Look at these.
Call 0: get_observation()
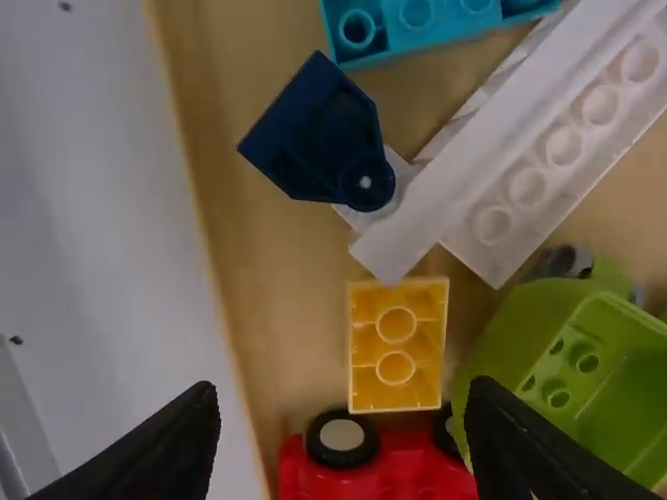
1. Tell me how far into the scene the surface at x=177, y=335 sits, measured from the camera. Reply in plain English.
155 millimetres.
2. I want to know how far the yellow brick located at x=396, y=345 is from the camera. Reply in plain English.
Looks like 139 millimetres.
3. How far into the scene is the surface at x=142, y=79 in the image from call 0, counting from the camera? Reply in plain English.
I'd estimate 129 millimetres.
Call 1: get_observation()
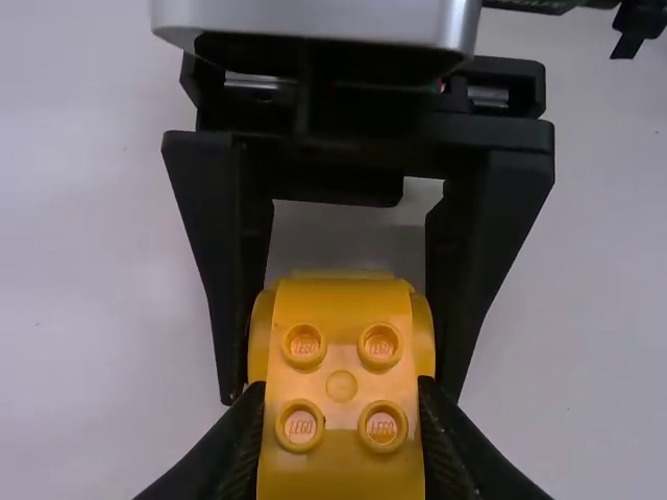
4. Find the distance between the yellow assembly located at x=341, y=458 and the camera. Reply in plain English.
Close to 79 millimetres.
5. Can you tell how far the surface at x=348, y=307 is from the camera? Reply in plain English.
Around 94 millimetres.
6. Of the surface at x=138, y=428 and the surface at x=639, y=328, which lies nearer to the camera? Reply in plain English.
The surface at x=138, y=428 is closest.
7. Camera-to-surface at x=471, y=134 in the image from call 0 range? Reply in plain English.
100 millimetres or so.
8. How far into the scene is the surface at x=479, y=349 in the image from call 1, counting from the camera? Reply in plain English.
Approximately 149 millimetres.
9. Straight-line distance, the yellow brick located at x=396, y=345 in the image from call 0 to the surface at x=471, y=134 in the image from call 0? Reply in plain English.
They're about 73 millimetres apart.
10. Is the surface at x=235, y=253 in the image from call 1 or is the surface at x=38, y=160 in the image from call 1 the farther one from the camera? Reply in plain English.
The surface at x=38, y=160 in the image from call 1 is deeper.
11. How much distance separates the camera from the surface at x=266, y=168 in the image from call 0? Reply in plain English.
Estimated at 107 millimetres.
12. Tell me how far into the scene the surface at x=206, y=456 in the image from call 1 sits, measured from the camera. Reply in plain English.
About 60 millimetres from the camera.
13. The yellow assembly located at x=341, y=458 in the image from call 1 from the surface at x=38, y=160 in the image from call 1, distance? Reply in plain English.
My estimate is 204 millimetres.
